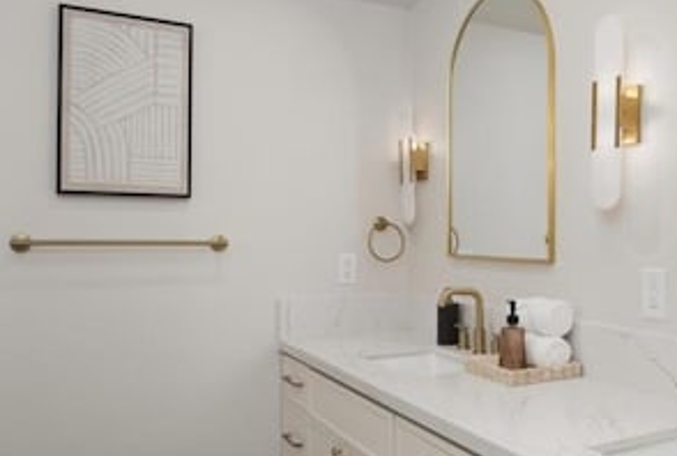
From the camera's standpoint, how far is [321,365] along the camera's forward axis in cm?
218

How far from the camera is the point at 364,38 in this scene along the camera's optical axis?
2853 mm

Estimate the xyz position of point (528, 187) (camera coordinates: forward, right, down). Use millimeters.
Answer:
(2104, 619, -130)

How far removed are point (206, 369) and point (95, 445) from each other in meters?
0.42

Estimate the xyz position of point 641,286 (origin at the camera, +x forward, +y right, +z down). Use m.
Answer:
(1.63, 0.79, 0.15)

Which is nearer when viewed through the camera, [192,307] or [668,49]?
[668,49]

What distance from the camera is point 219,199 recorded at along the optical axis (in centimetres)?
262

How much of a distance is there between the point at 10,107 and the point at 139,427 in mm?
1132

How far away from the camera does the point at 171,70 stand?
256cm

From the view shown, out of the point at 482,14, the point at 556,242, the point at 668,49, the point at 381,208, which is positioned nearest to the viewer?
the point at 668,49

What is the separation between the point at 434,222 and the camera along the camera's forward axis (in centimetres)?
267

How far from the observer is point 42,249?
2429mm

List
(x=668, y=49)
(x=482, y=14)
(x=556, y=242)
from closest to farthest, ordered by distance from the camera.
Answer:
1. (x=668, y=49)
2. (x=556, y=242)
3. (x=482, y=14)

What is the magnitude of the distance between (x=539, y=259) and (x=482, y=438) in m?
0.90

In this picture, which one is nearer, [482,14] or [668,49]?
[668,49]

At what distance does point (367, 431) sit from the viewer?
183 centimetres

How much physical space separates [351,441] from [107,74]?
4.83ft

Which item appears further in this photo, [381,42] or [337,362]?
[381,42]

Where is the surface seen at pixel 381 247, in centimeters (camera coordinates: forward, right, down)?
(285, 20, 9)

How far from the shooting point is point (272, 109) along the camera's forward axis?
270 centimetres

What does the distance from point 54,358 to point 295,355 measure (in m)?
0.77

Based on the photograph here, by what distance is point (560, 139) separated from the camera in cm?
197

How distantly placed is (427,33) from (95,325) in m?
1.64
